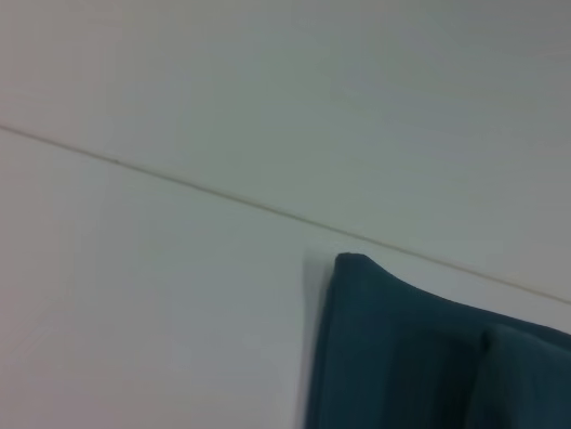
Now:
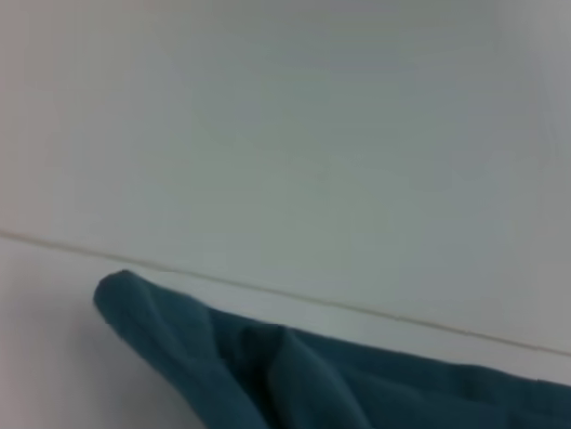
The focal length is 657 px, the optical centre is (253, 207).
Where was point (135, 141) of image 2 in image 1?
[373, 133]
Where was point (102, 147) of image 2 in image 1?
[344, 137]
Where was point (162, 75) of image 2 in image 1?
[390, 72]
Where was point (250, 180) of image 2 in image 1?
[487, 178]
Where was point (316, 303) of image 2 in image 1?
[570, 307]
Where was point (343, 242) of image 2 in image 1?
out of view
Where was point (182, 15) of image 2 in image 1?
[400, 16]
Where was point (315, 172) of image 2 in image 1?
[551, 176]
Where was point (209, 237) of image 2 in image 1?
[454, 230]
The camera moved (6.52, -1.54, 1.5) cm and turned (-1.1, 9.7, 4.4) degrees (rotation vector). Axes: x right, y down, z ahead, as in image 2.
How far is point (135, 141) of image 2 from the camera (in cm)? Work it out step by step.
Match in image 1: (373, 133)
Lens distortion: small
Without the rotation = (373, 133) rotated by (1.1, -9.7, -4.4) degrees = (254, 117)
Disparity in x = 254 - 135 = 119 px
Pixels from centre = 254 - 253 = 1 px
Depth = (focal length × move right - pixels from centre × move ahead) / disparity = (657 × 6.52 - 1 × 1.5) / 119 = (4283.64 - 1.5) / 119 = 4282.14 / 119 = 36.0 cm
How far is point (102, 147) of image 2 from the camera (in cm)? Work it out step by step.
Match in image 1: (344, 137)
Lens distortion: small
Without the rotation = (344, 137) rotated by (1.1, -9.7, -4.4) degrees = (226, 122)
Disparity in x = 226 - 102 = 124 px
Pixels from centre = 226 - 253 = -27 px
Depth = (focal length × move right - pixels from centre × move ahead) / disparity = (657 × 6.52 - (-27) × 1.5) / 124 = (4283.64 - (-40.5)) / 124 = 4324.14 / 124 = 34.9 cm
